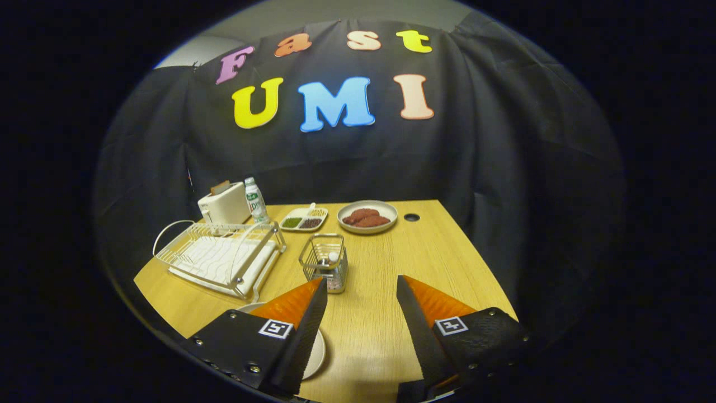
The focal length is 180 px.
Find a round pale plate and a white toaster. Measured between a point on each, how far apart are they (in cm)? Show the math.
Round pale plate: pixel (389, 211), depth: about 62.2 cm
White toaster: pixel (225, 206), depth: about 50.2 cm
Offset across the image: about 56.4 cm
Depth offset = 62.2 - 50.2 = 12.0 cm
Straight-line distance = sqrt(offset across the image^2 + depth offset^2) = sqrt(56.4^2 + 12.0^2) = 57.7 cm
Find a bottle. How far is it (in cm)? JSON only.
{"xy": [254, 199], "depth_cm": 54.7}
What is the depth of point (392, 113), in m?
0.693
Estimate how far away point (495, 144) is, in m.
0.594
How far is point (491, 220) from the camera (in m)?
0.700
